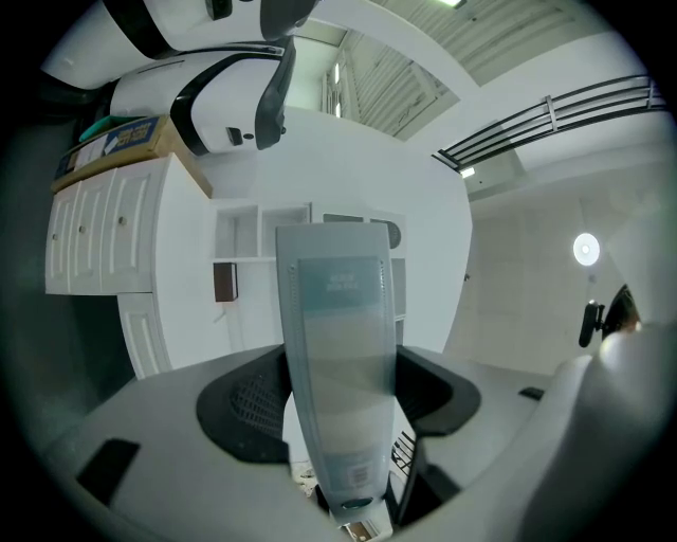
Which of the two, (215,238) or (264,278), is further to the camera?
(264,278)

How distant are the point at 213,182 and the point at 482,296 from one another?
588.5 cm

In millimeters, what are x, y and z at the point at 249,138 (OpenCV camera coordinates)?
(-468, -683, 619)

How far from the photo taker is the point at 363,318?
122 mm

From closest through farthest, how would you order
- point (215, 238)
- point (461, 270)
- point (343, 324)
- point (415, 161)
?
1. point (343, 324)
2. point (215, 238)
3. point (415, 161)
4. point (461, 270)

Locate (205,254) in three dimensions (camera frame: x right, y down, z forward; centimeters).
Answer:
(-60.8, -7.1, 59.9)

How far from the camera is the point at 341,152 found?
3.761 feet

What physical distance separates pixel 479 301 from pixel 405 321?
456.6 cm

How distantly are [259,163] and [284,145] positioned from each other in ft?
0.791

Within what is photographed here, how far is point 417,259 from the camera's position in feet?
4.780

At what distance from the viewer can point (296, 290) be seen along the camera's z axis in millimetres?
118

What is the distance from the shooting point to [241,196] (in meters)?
0.875

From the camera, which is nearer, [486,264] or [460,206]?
[460,206]

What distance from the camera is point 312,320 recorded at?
0.119 meters

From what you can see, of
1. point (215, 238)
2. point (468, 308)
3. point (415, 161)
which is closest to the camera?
point (215, 238)

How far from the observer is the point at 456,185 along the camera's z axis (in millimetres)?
1849

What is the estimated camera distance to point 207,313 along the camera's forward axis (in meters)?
0.588

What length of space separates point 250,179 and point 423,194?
164.3cm

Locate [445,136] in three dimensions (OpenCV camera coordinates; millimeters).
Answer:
(1153, -1461, 1237)

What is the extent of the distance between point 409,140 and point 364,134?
583mm

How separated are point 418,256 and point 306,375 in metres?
1.579

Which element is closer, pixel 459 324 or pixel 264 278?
pixel 264 278

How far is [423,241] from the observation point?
149.8 centimetres
